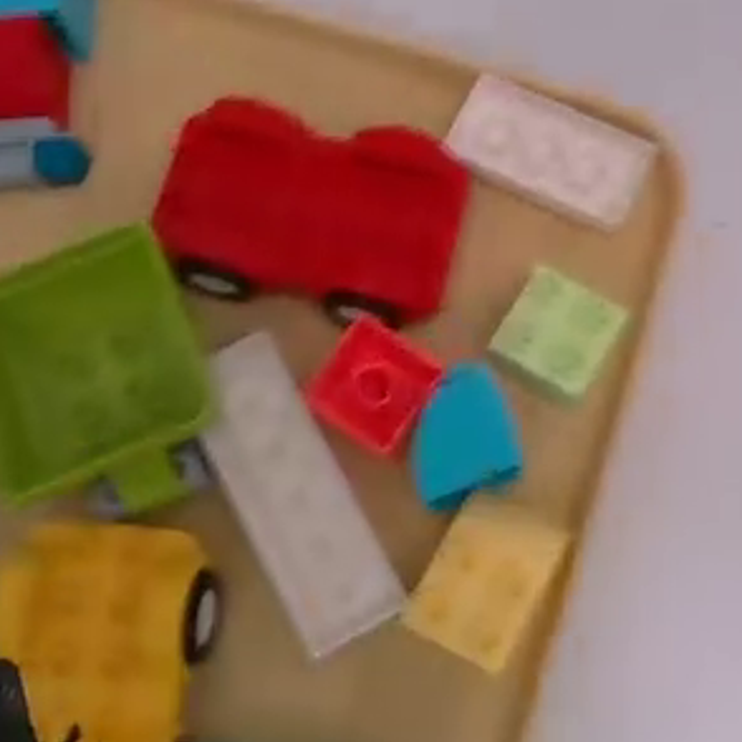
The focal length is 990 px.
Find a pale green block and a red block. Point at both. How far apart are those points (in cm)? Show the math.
Pale green block: at (561, 329), depth ≈ 30.3 cm
Red block: at (369, 392), depth ≈ 29.5 cm
Difference in the image plane ≈ 6.1 cm
Depth difference = 30.3 - 29.5 = 0.8 cm
Total distance = √(difference in the image plane² + depth difference²) = √(6.1² + 0.8²) = 6.2 cm
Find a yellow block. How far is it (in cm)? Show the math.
Pixel: (483, 591)
Edge pixels: (449, 650), (525, 508)
Apparent span = √((525 - 449)² + (650 - 508)²) = 161 px
Physical span ≈ 4.6 cm
Depth = focal length · physical span / apparent span = 990 · 4.6 / 161 = 28.3 cm
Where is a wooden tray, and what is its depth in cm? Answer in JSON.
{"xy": [392, 712], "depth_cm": 29.1}
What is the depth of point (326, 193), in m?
0.310
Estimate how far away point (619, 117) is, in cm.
33.3
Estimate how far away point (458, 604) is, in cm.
28.0
